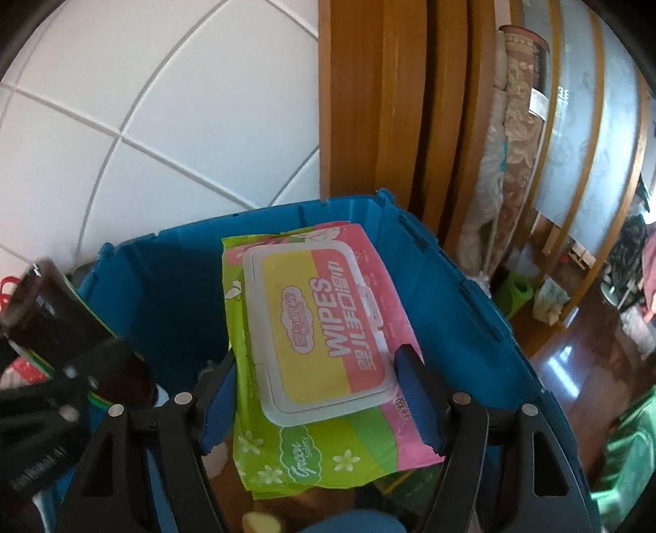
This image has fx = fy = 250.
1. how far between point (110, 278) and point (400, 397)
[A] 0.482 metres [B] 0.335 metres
B
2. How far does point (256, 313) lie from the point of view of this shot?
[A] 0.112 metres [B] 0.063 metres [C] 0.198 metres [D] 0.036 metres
A
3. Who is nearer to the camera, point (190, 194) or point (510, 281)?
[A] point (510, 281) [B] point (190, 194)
B
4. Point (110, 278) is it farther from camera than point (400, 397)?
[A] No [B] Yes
B
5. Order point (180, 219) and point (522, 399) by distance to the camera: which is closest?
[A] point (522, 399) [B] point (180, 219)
A
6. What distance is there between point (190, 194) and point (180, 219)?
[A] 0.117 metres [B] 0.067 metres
B
